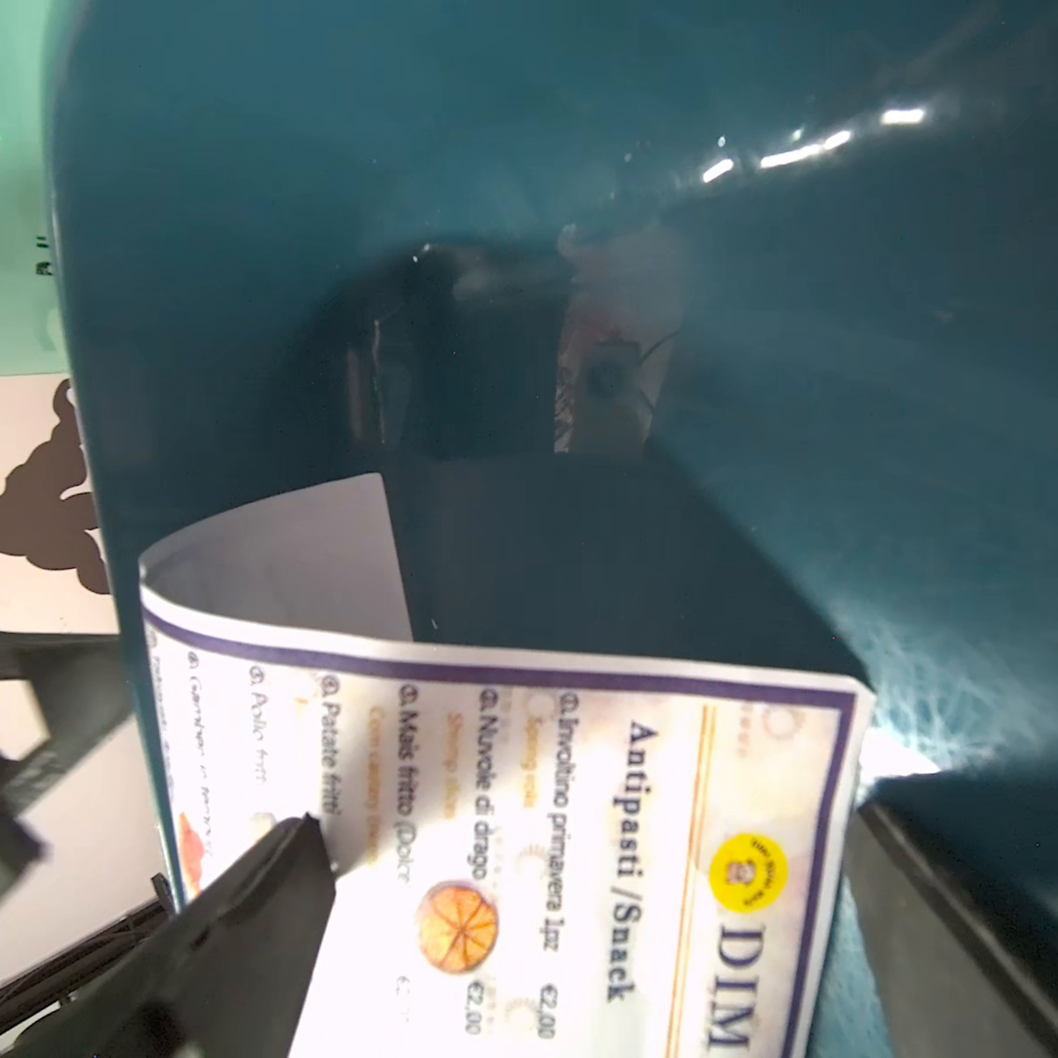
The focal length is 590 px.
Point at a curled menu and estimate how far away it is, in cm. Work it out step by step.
Location: (584, 817)
Opposite edges: (164, 763), (854, 766)
Span in pixels = sqrt((854 - 164)^2 + (766 - 763)^2) = 690 px
Actual span: about 11.2 cm
Distance from the camera = focal length * actual span / span in pixels = 590 * 11.2 / 690 = 9.6 cm
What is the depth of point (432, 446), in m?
0.15
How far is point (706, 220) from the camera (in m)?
0.09
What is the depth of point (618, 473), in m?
0.12
